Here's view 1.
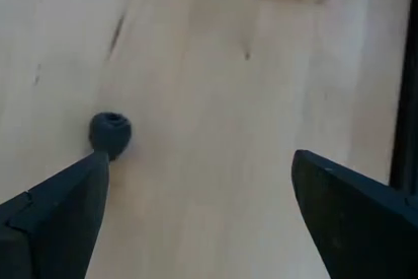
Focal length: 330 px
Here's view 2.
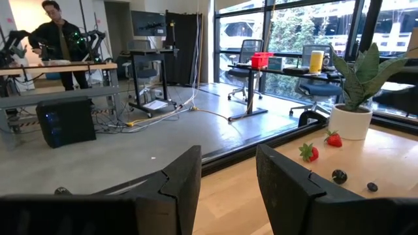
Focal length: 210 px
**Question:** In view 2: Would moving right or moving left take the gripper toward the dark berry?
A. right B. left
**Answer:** A. right

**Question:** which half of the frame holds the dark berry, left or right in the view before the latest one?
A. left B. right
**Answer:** A. left

